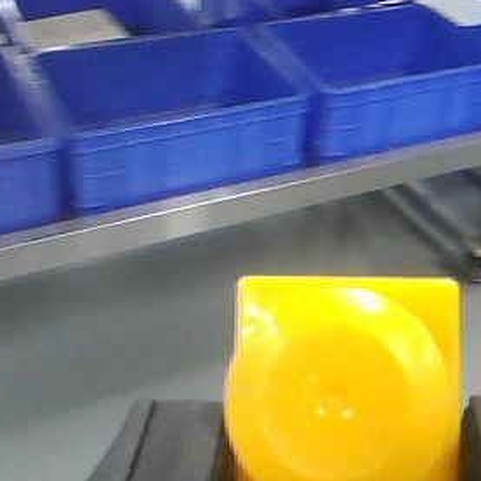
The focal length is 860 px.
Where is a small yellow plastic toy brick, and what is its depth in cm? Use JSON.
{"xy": [341, 412], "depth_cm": 10.3}
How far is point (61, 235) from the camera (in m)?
1.329
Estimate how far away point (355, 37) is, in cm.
182.2
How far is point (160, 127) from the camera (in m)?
1.351
